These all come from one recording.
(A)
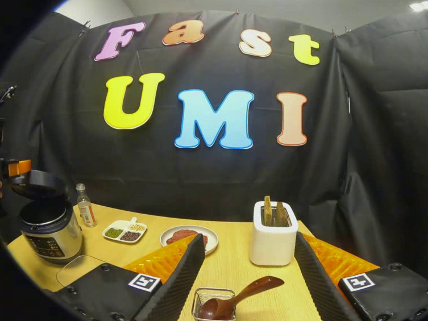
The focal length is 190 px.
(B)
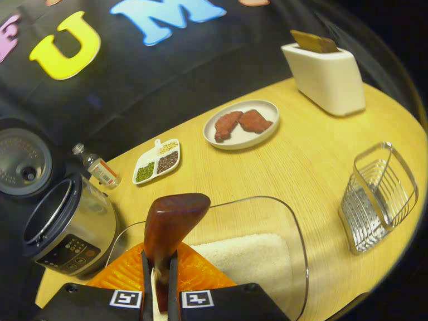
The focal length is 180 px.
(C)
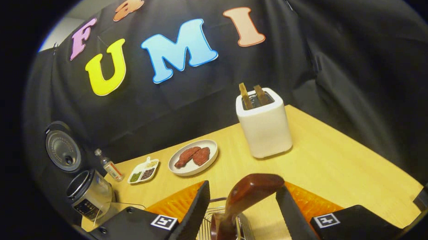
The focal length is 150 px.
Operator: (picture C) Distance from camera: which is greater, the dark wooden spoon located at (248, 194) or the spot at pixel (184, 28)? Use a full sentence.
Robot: Of the dark wooden spoon located at (248, 194) and the spot at pixel (184, 28), the one sitting further away is the spot at pixel (184, 28).
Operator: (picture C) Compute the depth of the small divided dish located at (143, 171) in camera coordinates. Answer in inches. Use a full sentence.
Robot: From the lens, the small divided dish located at (143, 171) is about 22.6 inches away.
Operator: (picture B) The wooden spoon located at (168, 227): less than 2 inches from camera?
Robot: nope
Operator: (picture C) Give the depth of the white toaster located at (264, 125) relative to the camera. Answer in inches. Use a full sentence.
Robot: The white toaster located at (264, 125) is at a depth of 12.9 inches.
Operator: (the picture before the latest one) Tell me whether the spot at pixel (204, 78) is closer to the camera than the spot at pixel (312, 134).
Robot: nope
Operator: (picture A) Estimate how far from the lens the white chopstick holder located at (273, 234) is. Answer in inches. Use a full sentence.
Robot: The camera is separated from the white chopstick holder located at (273, 234) by 15.8 inches.
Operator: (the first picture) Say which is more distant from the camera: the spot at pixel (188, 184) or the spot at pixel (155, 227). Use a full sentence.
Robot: Between the spot at pixel (155, 227) and the spot at pixel (188, 184), the one that lies farther from the camera is the spot at pixel (188, 184).
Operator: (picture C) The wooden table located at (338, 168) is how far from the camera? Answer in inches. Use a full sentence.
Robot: As far as I can tell, the wooden table located at (338, 168) is 8.8 inches from the camera.
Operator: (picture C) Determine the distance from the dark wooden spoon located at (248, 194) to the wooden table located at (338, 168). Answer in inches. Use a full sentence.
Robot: Measured point to point, the dark wooden spoon located at (248, 194) and the wooden table located at (338, 168) are 11.2 inches apart.
